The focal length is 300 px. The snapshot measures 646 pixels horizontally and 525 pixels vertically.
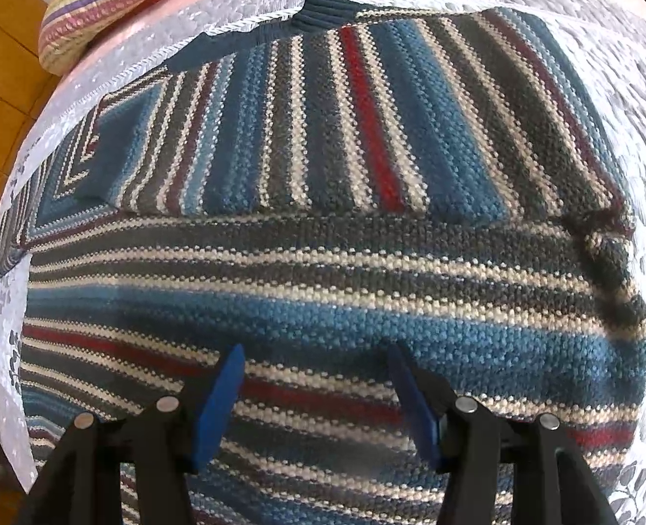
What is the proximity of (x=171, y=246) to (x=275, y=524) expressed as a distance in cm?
16.8

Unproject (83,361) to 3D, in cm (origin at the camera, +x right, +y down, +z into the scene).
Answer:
(-18.2, 7.3, 16.5)

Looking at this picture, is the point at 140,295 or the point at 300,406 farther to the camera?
the point at 140,295

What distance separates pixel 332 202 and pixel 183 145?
0.393 ft

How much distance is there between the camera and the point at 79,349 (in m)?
0.17

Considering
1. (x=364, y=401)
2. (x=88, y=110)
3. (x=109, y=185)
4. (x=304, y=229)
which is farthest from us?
(x=88, y=110)

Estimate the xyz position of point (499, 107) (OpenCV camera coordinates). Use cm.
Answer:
(9.1, -8.1, 12.0)

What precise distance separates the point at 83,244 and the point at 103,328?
8.2 centimetres

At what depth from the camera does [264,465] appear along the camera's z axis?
0.12m

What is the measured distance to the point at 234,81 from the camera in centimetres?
17.8

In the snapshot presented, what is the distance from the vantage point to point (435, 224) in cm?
12.9

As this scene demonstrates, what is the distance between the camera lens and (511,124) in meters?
0.12

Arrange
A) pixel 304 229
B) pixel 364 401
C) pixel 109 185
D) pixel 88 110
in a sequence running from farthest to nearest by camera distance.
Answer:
pixel 88 110, pixel 109 185, pixel 304 229, pixel 364 401

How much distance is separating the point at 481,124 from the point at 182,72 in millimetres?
232

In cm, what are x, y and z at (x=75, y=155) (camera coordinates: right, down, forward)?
(-28.1, -12.6, 24.1)

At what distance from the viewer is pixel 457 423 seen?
0.224 ft

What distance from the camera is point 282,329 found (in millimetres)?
136

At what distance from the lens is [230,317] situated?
144 millimetres

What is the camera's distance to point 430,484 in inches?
3.93

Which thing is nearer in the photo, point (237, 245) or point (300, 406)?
point (300, 406)

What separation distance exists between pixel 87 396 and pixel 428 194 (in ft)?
0.85

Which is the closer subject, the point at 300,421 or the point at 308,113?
the point at 300,421

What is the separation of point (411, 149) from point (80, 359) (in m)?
0.26
